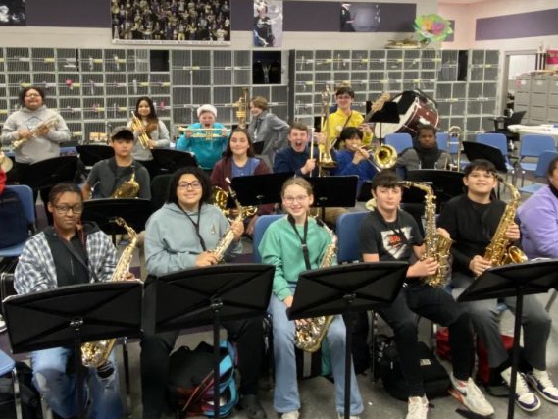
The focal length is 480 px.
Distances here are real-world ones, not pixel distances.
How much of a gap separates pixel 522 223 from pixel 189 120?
23.0ft

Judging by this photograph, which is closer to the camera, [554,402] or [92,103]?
[554,402]

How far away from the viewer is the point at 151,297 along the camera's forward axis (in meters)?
2.61

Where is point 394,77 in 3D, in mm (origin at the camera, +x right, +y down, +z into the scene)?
(2549, -3073, 10835)

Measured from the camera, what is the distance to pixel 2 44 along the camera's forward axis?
8087 mm

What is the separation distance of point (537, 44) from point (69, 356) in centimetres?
1523

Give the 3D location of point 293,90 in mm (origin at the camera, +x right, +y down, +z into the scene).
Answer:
(266, -2602, 10074)

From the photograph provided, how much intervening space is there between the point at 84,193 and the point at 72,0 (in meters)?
5.81

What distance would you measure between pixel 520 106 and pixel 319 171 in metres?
10.9

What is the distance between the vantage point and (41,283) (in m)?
2.97

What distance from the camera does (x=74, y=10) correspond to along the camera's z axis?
27.6ft

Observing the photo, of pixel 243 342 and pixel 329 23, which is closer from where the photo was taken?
pixel 243 342

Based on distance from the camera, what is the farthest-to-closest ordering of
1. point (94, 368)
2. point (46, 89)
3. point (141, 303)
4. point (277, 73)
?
1. point (277, 73)
2. point (46, 89)
3. point (94, 368)
4. point (141, 303)

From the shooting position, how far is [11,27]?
8085mm

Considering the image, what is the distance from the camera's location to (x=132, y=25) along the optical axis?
8.90 meters

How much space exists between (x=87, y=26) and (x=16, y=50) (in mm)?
1457

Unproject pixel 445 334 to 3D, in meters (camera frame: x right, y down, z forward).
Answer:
(1.22, 0.88, 4.04)

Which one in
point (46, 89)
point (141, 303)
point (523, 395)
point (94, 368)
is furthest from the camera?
point (46, 89)

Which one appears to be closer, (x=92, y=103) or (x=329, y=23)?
(x=92, y=103)

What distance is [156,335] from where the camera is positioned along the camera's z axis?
306 centimetres

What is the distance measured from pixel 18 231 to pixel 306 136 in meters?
3.15

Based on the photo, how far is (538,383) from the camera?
12.6ft

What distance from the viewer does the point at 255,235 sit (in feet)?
12.6
